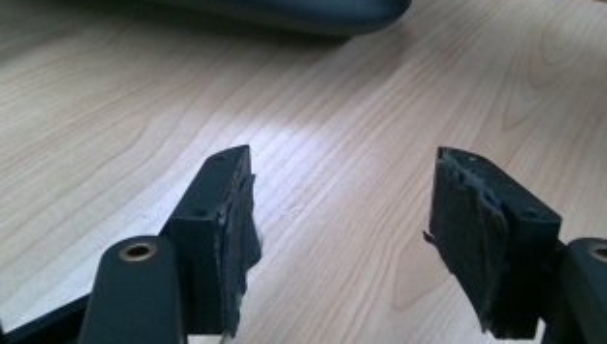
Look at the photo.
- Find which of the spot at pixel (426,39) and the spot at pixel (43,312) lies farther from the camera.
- The spot at pixel (426,39)
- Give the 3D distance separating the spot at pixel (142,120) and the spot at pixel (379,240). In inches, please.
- 4.6 inches
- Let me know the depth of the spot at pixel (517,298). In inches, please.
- 3.1 inches
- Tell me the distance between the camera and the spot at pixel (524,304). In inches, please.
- 3.1 inches
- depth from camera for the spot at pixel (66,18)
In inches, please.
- 8.0 inches
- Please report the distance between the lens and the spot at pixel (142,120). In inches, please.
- 7.2 inches
